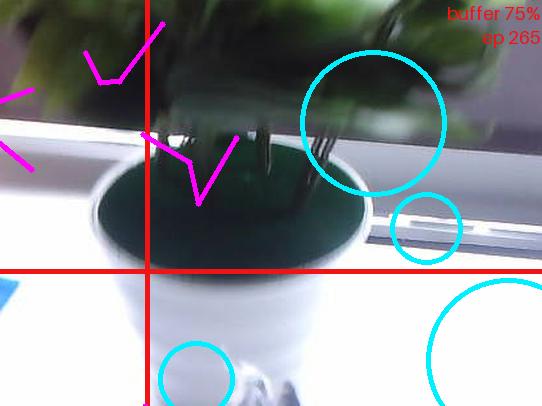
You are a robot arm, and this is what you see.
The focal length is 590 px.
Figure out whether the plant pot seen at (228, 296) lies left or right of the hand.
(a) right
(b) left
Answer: b
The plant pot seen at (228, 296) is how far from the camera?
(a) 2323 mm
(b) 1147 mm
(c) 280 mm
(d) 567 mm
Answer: c
